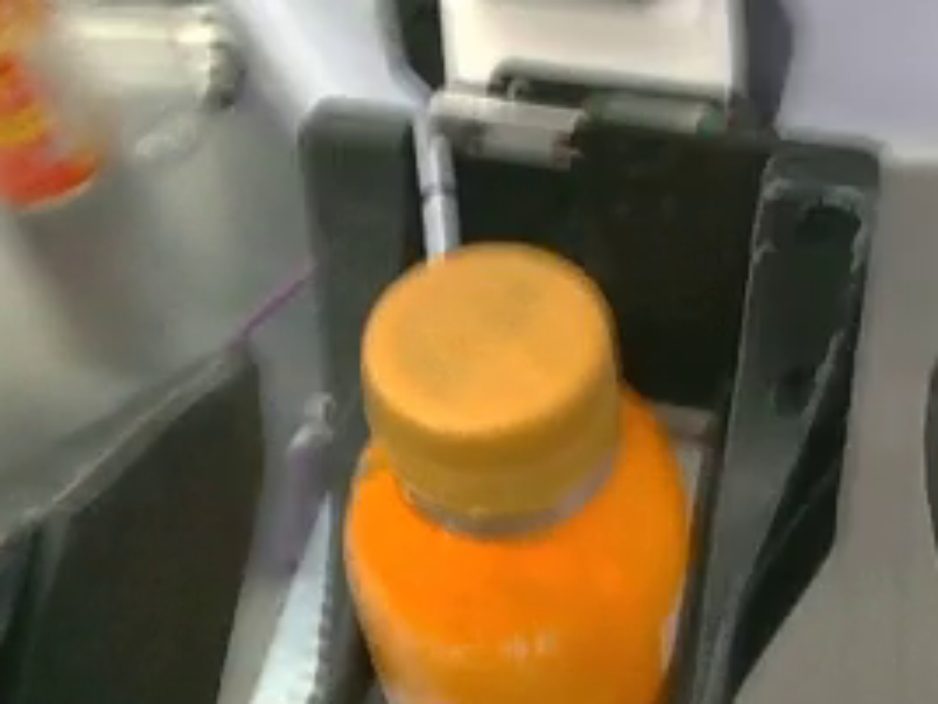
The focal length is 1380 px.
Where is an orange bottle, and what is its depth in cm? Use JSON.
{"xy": [516, 506], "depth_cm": 21.6}
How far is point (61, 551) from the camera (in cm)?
9.4
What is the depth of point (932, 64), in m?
0.873
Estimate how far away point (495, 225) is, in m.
0.306
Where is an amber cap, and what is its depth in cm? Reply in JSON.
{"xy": [491, 366], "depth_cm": 21.3}
